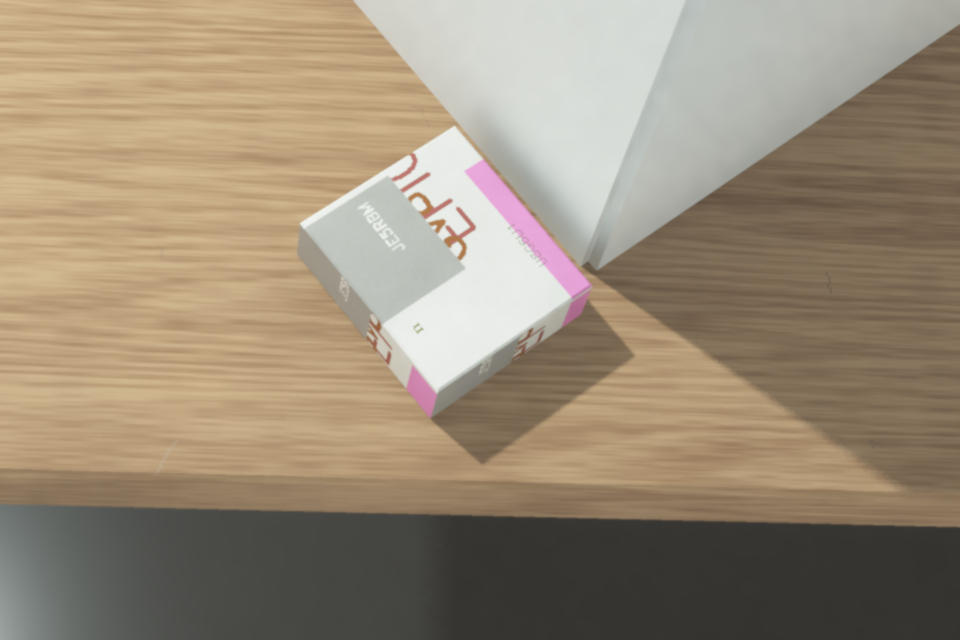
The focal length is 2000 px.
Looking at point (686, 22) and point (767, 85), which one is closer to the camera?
point (686, 22)

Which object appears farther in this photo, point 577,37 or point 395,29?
point 395,29

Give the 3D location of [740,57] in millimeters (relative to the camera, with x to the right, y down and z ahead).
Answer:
(78, -78, 596)

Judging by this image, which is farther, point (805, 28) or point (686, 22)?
point (805, 28)

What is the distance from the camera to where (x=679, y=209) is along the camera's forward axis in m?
0.691

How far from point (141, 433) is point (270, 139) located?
0.116 m

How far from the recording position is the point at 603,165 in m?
0.628

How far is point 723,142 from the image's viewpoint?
2.163 ft

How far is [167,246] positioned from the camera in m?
0.666

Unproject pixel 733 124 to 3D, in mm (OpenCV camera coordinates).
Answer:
(82, -64, 650)

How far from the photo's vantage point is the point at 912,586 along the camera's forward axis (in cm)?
149.6

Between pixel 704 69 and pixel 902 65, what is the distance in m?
0.179

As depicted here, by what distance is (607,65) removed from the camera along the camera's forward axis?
591mm

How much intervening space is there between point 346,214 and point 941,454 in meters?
0.215

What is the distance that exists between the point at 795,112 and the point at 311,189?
16.9 centimetres

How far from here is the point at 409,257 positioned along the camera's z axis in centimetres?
64.9

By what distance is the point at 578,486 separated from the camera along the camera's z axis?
65.0 cm

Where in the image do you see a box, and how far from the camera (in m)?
[442,270], 0.649 m
